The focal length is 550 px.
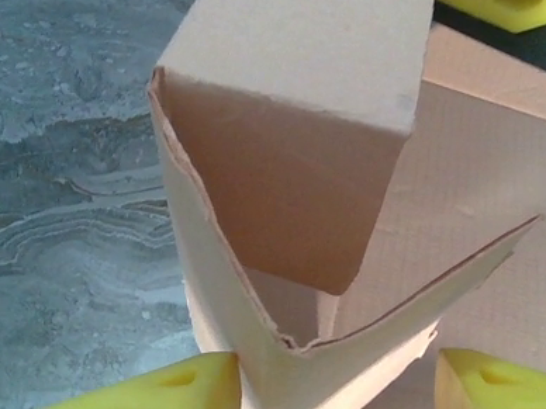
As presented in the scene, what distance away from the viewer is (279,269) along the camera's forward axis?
0.110 metres

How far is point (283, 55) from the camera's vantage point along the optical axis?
0.083 metres

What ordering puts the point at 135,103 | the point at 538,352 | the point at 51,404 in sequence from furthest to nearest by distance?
the point at 135,103 → the point at 538,352 → the point at 51,404

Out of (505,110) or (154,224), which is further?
(505,110)

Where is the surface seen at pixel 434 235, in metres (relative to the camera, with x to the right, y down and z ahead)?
(0.058, 0.011, 0.195)

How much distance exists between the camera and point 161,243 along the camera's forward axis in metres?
0.186

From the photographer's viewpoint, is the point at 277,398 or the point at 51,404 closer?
the point at 277,398

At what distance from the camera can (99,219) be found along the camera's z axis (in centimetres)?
18.7

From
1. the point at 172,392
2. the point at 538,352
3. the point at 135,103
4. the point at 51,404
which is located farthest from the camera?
the point at 135,103

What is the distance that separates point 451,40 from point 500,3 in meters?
0.132

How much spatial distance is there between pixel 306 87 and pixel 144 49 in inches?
6.62

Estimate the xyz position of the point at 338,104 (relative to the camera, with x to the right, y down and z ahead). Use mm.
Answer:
(9, -14, 78)

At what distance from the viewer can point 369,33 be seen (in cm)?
8.7

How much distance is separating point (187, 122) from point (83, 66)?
155mm

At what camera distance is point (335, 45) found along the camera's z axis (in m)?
0.085

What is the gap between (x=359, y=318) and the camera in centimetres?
17.5

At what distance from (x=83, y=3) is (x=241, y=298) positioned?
0.662ft

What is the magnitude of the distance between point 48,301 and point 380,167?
12.6 centimetres

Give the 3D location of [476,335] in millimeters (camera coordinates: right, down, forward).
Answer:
(67, 43, 179)

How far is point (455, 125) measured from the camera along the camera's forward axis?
224mm

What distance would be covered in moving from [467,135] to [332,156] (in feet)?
0.520

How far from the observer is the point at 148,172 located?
0.199 metres

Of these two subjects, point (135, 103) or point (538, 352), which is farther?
point (135, 103)
